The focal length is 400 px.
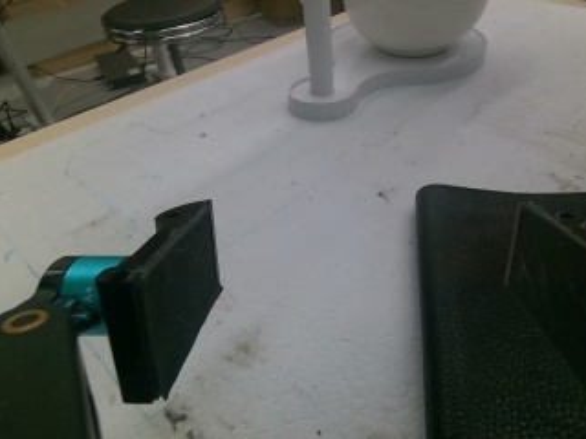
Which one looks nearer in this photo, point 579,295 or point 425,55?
point 579,295

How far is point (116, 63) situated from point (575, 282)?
2337mm

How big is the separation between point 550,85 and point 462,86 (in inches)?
3.12

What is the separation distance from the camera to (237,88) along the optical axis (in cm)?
38.6

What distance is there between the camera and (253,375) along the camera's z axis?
168mm

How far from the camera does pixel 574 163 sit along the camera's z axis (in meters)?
0.25

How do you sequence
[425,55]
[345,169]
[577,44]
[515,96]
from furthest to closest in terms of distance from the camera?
1. [577,44]
2. [425,55]
3. [515,96]
4. [345,169]

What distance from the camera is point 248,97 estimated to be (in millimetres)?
368

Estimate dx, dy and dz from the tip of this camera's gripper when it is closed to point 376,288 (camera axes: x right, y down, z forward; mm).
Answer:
(22, 27, 82)

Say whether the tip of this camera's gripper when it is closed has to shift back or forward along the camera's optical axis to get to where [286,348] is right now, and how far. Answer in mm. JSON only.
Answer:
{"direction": "forward", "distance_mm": 64}

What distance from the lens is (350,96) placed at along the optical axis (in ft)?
1.07

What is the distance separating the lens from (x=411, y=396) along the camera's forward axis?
0.504ft

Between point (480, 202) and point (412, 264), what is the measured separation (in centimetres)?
5.1

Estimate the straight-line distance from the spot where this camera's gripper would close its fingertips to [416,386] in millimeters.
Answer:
81

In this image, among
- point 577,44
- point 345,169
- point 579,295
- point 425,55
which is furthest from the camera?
point 577,44

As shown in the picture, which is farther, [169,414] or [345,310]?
[345,310]

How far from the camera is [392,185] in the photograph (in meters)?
0.25

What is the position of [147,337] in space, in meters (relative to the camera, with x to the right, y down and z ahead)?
(-0.026, 0.021, 0.073)

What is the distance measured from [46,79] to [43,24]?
0.25m

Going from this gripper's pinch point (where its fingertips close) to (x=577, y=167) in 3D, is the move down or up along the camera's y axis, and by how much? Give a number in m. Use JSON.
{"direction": "up", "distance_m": 0.042}

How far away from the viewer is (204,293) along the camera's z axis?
0.320 ft

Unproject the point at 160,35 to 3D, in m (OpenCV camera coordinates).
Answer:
(-0.328, -0.459, 1.020)

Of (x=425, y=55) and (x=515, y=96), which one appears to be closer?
(x=515, y=96)

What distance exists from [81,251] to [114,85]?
6.450ft

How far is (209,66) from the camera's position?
1.429 feet

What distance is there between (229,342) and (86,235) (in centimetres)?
12.3

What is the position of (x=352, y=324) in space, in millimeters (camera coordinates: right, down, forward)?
(28, 48, 181)
